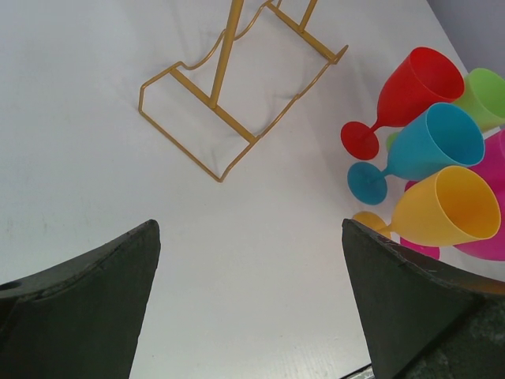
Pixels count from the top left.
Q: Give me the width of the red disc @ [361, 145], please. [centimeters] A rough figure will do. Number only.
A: 5
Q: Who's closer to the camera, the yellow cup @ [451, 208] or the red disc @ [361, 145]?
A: yellow cup
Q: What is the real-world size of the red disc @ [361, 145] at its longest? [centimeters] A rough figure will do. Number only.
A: 7
